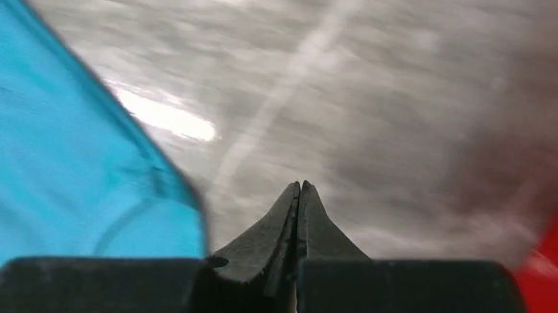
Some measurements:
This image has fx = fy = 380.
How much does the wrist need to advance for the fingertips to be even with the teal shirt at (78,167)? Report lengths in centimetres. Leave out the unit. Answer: 2.3
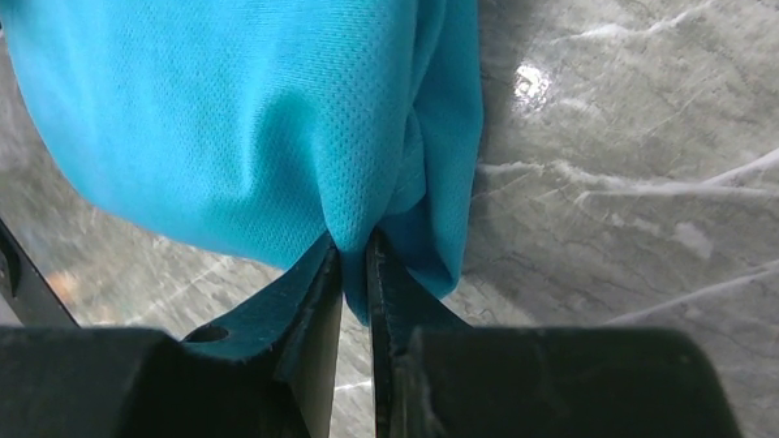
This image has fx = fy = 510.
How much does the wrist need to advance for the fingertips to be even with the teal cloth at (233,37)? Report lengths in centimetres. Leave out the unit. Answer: 4.0
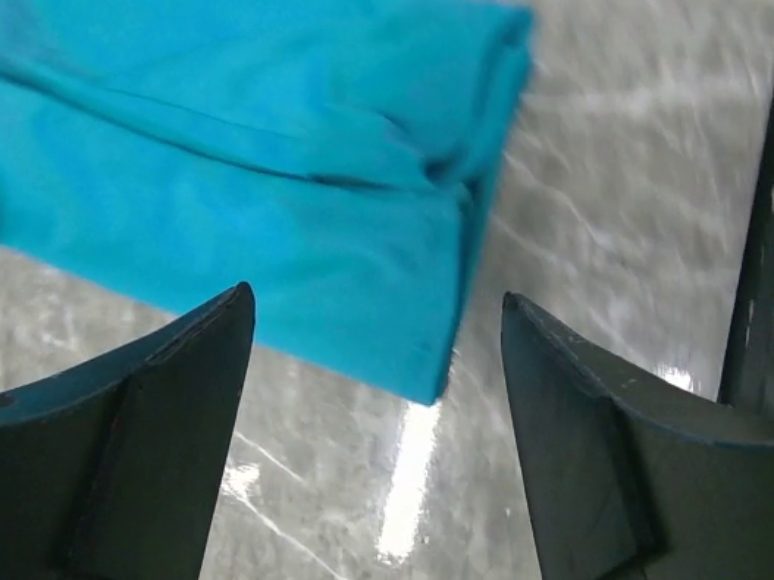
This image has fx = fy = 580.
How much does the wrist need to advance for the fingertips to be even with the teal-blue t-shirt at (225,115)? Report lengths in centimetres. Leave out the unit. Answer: 18.7
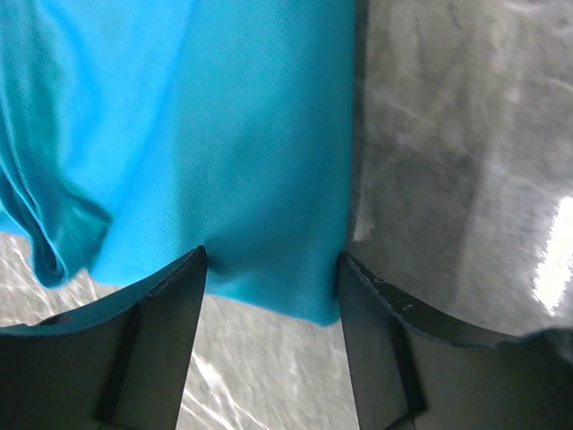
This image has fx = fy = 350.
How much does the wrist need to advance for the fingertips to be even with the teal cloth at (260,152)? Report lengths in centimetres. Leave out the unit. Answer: 2.0
